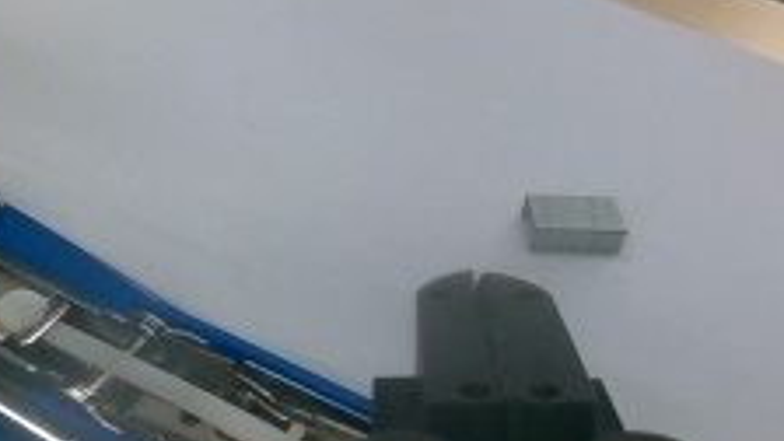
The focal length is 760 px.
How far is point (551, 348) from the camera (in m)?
0.09
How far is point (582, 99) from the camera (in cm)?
23.7
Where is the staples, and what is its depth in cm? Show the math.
Location: (575, 222)
Edges: (522, 222), (623, 227)
Size in the image = sqrt((623 - 522)**2 + (227 - 222)**2) = 101 px
True size ~ 2.5 cm
Depth = focal length * true size / size in the image = 760 * 2.5 / 101 = 18.8 cm
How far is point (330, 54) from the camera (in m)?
0.24
